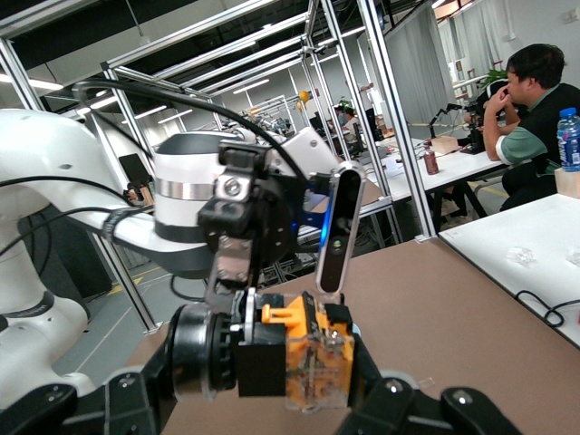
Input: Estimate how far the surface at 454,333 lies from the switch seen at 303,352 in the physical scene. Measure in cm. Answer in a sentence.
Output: I'd say 81.6 cm.
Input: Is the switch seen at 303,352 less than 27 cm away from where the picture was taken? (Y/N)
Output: Y
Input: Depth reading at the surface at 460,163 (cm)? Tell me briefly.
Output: About 217.8 cm.
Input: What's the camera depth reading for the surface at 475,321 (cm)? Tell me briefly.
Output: About 82.4 cm from the camera.
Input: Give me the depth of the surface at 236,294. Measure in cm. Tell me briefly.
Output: 13.7 cm from the camera.
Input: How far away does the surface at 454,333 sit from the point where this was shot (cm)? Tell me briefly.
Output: Somewhere near 81.0 cm.
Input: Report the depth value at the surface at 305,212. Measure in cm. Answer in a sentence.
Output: It's 30.7 cm away.
